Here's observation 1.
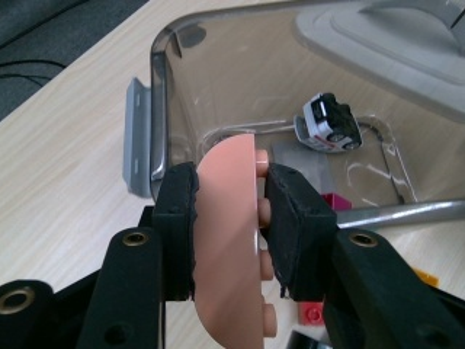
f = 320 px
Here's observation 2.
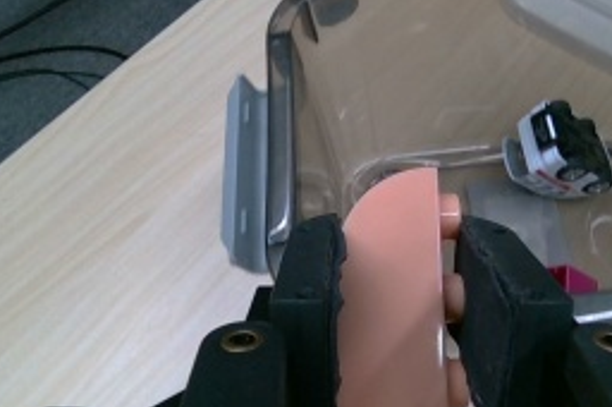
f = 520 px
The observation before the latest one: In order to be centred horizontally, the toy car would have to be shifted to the left.
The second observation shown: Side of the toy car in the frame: right.
